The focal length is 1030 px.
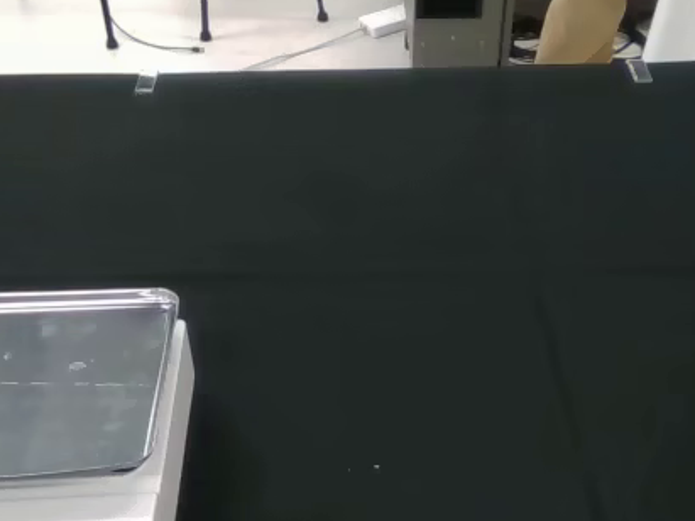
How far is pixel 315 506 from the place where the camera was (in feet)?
2.055

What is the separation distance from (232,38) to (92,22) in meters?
0.382

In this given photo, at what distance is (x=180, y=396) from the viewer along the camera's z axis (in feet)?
2.089

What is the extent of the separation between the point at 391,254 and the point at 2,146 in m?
0.385

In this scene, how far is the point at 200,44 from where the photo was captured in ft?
8.763

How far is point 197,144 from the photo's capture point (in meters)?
0.961

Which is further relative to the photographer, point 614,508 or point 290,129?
point 290,129

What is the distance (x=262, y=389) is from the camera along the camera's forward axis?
706mm

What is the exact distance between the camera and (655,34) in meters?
1.867

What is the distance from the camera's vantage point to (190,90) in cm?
104.1

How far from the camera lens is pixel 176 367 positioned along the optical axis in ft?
2.063

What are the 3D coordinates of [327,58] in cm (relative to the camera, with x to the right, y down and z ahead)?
(-5.0, -50.4, 261.5)

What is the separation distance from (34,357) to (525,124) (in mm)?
539

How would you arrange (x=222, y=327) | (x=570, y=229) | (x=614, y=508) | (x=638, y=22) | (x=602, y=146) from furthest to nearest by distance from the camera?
(x=638, y=22) → (x=602, y=146) → (x=570, y=229) → (x=222, y=327) → (x=614, y=508)

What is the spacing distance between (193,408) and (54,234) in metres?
0.239

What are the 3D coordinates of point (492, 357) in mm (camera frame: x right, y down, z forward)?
(104, 69, 730)

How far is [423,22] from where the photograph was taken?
2.270 metres

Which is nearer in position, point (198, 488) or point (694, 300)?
point (198, 488)

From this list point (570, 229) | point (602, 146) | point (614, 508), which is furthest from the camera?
point (602, 146)

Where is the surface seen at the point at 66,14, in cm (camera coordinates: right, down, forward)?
(-74.2, -65.0, 281.4)

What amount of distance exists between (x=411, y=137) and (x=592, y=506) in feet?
1.451

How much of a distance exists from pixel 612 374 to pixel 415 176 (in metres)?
0.282

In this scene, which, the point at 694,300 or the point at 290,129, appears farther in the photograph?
the point at 290,129
